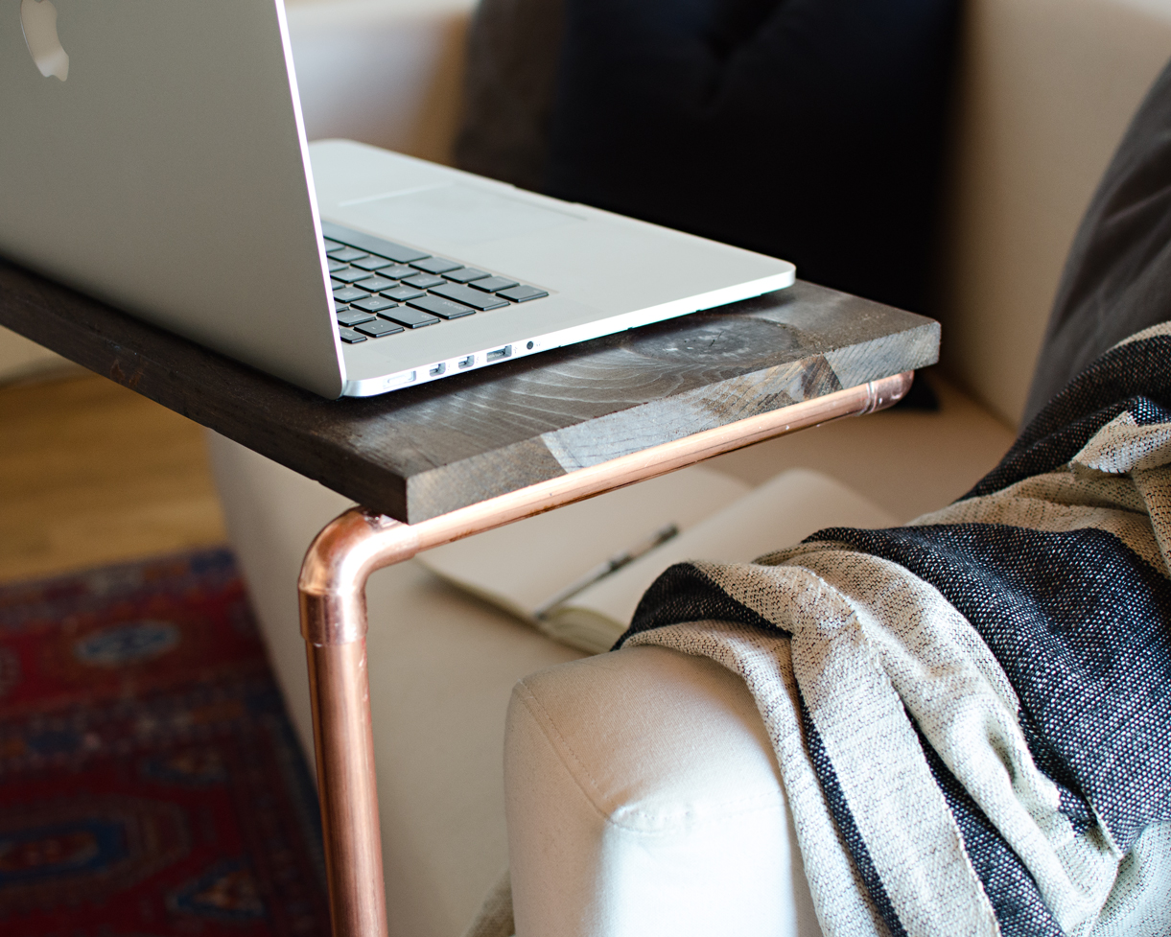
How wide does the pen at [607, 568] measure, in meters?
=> 0.009m.
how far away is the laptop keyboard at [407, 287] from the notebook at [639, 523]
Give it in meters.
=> 0.351m.
